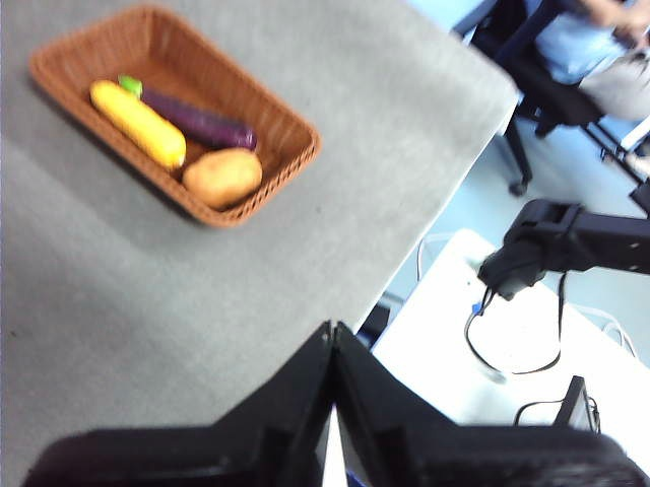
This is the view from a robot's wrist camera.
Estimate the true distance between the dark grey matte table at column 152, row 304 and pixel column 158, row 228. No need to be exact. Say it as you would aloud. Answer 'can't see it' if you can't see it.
Three inches.
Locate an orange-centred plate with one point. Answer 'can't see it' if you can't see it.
can't see it
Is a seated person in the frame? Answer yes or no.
Yes.
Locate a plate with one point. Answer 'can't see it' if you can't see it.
can't see it
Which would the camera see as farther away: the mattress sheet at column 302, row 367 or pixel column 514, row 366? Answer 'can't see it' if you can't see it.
can't see it
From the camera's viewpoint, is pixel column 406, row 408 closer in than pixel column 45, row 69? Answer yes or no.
Yes.
